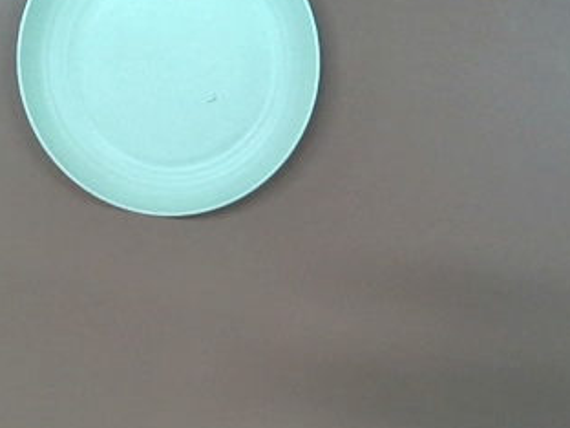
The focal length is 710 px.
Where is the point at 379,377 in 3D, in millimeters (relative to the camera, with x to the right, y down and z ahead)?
(78, 139, 608)

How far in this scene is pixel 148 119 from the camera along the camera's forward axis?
0.55 m

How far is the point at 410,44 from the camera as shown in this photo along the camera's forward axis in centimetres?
55.7

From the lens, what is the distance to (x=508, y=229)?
590mm

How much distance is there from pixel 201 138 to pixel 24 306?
209mm

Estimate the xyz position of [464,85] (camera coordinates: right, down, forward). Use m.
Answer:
(0.137, -0.099, 0.566)

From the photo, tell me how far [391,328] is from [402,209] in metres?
0.10

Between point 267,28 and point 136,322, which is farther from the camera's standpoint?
point 136,322

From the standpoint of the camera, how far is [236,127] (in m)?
0.55

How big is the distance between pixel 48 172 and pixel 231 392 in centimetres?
24.1

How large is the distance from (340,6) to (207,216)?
19.2 cm

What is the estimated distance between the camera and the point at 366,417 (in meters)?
0.61

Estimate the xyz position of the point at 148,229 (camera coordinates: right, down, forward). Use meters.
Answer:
(-0.112, 0.013, 0.572)

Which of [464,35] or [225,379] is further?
[225,379]

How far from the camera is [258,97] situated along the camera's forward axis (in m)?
0.55

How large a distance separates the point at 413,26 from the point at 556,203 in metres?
0.18

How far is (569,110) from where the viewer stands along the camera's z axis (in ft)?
1.89

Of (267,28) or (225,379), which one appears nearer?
(267,28)

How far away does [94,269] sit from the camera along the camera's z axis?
57.6 centimetres

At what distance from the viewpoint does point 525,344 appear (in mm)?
610

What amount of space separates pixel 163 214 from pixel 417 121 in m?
0.21
